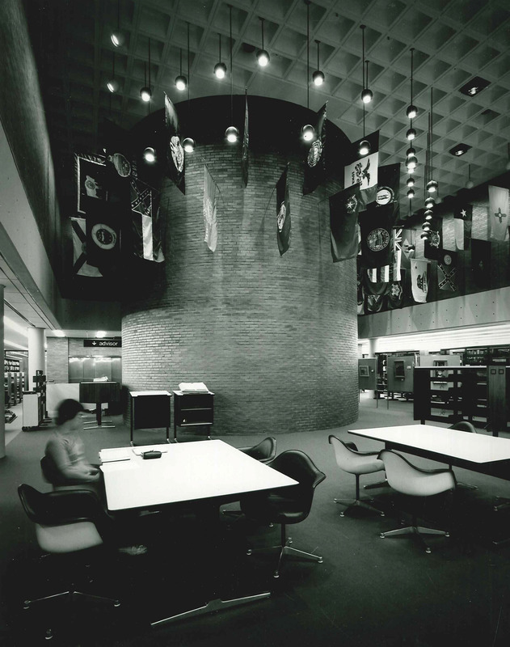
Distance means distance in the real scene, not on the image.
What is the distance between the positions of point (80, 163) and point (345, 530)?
7.29 metres

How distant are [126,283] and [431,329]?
11.9 meters

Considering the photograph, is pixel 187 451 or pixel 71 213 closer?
pixel 187 451

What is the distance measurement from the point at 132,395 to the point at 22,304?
11.1 feet

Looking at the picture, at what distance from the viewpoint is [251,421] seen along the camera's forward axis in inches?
353

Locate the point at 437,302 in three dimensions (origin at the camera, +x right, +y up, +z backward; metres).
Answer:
(7.23, 0.82, -15.30)

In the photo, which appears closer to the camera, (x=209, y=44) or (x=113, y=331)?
(x=209, y=44)

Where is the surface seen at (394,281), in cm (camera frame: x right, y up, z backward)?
(493, 150, -1362)

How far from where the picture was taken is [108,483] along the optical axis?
2.92 m

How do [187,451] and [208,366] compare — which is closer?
[187,451]

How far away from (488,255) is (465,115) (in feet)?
13.3

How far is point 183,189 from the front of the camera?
775 centimetres

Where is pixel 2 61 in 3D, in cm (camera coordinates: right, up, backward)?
(-256, 266, -393)

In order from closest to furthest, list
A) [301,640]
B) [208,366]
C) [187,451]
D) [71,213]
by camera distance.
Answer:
[301,640]
[187,451]
[208,366]
[71,213]

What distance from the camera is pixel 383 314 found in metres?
18.3

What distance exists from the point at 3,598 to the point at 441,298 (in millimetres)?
15577

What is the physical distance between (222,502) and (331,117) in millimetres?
9620

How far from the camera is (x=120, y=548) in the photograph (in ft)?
11.5

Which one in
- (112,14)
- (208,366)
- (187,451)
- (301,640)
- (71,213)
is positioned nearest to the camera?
(301,640)

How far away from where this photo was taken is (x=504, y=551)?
350 centimetres

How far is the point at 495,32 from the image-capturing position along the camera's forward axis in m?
7.10

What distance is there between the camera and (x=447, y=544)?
3.67m

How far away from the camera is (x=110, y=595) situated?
2.87 m
